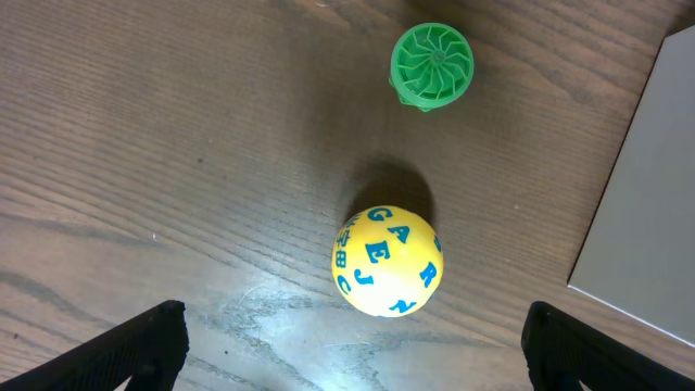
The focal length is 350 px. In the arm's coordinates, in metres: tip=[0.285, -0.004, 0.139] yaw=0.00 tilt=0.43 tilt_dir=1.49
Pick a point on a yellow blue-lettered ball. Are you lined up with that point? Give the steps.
Yellow blue-lettered ball: at (387, 265)
Spot straight below the gripper: (341, 252)
Error right in the image ≈ 0.023 m
Error up in the image ≈ -0.004 m
Image right, in the arm's axes = (cos(yaw), sin(yaw)) = (cos(0.00), sin(0.00)) = (1.000, 0.000)
Image up, in the arm's axes = (-sin(yaw), cos(yaw)) = (0.000, 1.000)
Move = error right * image right + error up * image up = 0.023 * (1.000, 0.000) + (-0.004) * (0.000, 1.000) = (0.023, -0.004) m
Target = tip + move = (0.285, -0.004) + (0.023, -0.004) = (0.308, -0.008) m
Distance to move = sqrt(0.023^2 + (-0.004)^2) = 0.023 m
Lined up (within 0.02 m)? 0.023 >= 0.02, so no
